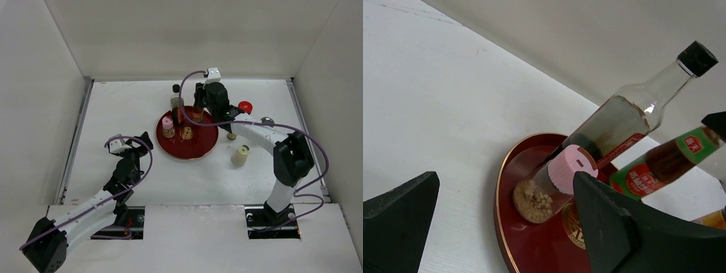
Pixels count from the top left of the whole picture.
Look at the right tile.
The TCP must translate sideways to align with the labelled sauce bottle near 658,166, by 18 cm to the right.
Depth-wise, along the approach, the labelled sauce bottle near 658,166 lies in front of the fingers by 11 cm.
